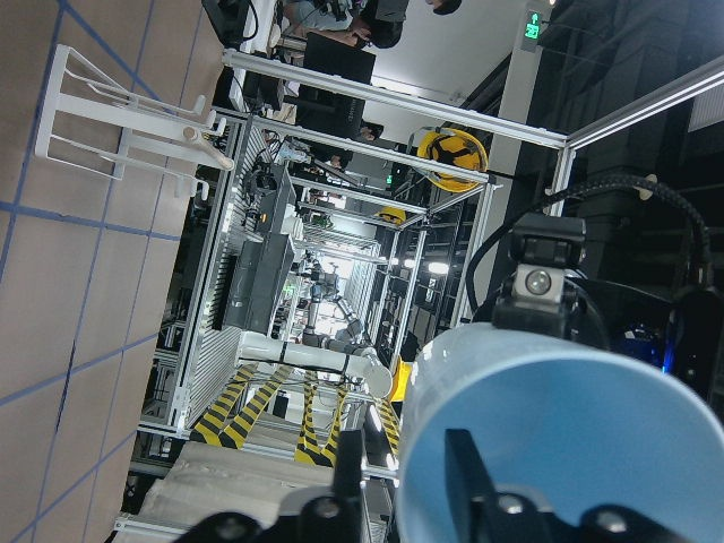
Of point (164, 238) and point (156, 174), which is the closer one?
point (156, 174)

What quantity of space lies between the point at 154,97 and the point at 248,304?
4.706 feet

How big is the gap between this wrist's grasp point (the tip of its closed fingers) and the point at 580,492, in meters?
0.091

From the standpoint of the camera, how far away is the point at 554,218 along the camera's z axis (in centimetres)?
21.7

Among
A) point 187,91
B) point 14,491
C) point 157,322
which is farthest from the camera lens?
point 157,322

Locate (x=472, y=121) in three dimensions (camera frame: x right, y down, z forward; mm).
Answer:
(269, -382, 1318)

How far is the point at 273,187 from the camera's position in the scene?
232.6 cm

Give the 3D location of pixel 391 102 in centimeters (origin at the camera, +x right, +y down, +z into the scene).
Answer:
(6.6, -42.0, 128.7)

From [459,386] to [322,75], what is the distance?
122.8 cm

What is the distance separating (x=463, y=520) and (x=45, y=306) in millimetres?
741

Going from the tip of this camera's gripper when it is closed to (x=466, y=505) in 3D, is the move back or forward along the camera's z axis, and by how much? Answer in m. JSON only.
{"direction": "back", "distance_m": 0.037}

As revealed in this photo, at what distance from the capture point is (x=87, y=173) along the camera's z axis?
0.743 m

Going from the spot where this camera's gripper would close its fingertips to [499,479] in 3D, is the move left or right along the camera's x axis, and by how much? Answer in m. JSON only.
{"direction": "right", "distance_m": 0.042}

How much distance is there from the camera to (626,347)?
0.320m

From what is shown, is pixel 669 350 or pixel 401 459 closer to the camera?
pixel 401 459

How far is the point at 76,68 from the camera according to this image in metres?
0.647

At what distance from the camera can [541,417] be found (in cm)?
21.4

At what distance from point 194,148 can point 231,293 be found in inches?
54.71

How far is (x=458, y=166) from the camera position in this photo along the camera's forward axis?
1872 mm

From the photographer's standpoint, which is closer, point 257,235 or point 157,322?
point 157,322

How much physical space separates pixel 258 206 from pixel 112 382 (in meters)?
1.398

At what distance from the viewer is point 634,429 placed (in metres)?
0.184

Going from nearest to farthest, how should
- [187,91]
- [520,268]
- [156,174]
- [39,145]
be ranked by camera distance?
[520,268] < [39,145] < [156,174] < [187,91]

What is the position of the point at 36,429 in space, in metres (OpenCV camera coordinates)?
(-0.478, 0.227, 0.762)

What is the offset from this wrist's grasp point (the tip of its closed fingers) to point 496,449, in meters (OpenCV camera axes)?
(0.042, 0.016, 0.058)

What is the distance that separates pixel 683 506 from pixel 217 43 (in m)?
1.314

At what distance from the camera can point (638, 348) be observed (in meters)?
0.313
